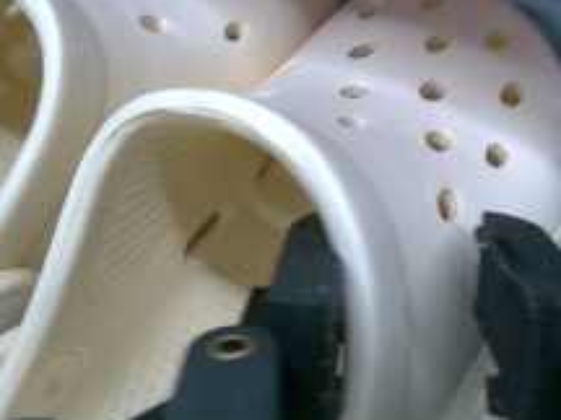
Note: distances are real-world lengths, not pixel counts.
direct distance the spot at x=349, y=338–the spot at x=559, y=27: 0.235 meters
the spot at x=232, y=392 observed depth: 0.063 meters
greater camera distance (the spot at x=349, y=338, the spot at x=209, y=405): The spot at x=349, y=338
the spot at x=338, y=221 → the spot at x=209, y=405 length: 0.038 meters
